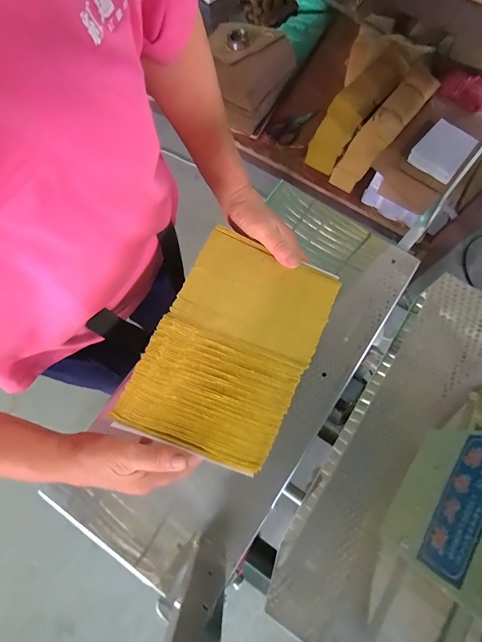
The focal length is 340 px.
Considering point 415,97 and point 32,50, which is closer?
point 32,50

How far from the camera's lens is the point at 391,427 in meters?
1.063

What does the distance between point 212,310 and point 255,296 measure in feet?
0.167

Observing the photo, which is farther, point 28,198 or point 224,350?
point 224,350

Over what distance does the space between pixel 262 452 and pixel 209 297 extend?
0.566 ft

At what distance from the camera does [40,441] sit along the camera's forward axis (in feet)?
1.065

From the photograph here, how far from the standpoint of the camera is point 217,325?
0.373 m

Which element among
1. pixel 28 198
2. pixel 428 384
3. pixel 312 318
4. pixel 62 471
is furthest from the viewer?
pixel 428 384

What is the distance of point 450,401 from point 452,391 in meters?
0.031

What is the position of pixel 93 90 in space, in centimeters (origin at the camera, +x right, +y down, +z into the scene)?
(-8.1, -12.6, 18.9)

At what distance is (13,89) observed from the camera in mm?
155

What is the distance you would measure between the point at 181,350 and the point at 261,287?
0.371ft

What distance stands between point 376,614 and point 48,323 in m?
0.815

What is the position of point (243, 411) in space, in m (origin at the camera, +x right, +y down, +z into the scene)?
(0.003, 0.092, 0.351)

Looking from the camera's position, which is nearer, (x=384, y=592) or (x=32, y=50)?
(x=32, y=50)

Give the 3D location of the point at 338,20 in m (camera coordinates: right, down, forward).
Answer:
(0.320, -0.983, 1.128)

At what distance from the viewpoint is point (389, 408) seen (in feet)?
3.609

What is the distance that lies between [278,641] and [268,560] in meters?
0.578

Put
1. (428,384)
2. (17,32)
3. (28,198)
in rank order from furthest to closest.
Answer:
1. (428,384)
2. (28,198)
3. (17,32)

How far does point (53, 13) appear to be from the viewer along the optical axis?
6.20 inches

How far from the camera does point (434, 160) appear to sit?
818 mm

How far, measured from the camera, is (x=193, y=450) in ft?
1.123

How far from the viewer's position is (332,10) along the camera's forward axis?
1.155 meters
